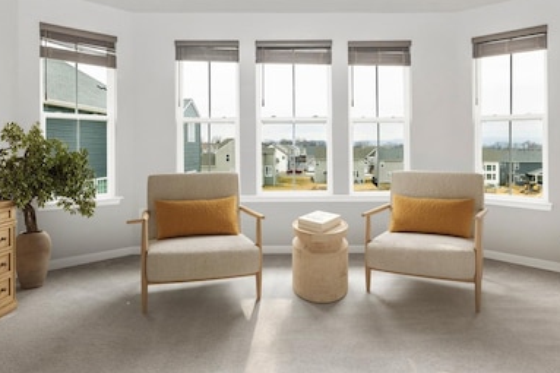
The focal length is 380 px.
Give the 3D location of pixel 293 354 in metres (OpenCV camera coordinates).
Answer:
(0.08, 0.97, 2.30)

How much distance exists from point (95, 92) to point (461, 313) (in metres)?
4.08

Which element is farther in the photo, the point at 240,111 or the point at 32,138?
the point at 240,111

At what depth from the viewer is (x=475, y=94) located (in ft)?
13.3

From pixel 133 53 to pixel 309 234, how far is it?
9.69 ft

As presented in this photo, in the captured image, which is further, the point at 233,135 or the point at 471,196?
the point at 233,135

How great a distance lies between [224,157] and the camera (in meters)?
4.47

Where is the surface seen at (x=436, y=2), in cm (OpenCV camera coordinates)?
(164, -193, 381)

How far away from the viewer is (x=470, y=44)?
401 centimetres

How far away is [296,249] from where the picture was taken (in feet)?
10.3

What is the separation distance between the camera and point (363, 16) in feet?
13.7

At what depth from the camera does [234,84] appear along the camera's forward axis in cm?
438

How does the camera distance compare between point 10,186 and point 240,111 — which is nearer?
point 10,186

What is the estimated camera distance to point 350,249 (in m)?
4.40

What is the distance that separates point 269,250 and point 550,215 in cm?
291

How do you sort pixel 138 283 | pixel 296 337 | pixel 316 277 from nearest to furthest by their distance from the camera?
pixel 296 337, pixel 316 277, pixel 138 283

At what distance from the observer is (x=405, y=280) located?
11.4 ft

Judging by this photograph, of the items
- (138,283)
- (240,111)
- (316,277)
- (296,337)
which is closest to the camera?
(296,337)

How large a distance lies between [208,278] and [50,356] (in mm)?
997

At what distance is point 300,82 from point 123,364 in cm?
326

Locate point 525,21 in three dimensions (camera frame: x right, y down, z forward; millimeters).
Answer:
(2497, -1682, 3656)

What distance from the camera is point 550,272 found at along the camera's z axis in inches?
142

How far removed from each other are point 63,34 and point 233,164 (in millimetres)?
2158
